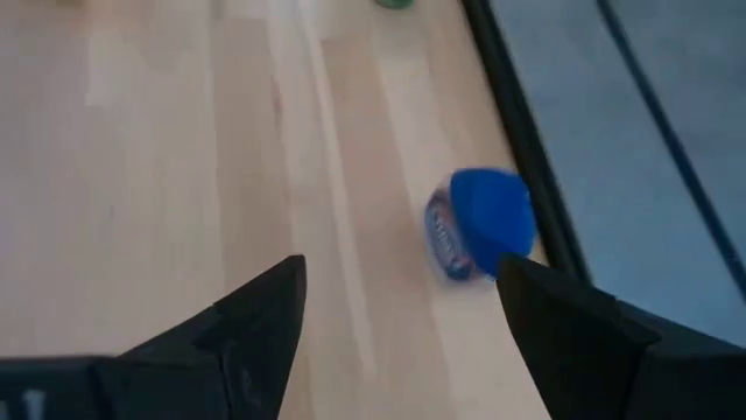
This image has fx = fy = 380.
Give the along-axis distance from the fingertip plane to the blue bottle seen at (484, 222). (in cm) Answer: 10.1 centimetres.
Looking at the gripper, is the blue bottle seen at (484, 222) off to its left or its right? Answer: Right.
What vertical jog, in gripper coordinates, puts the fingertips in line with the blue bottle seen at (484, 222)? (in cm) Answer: Down: 2.6 centimetres.
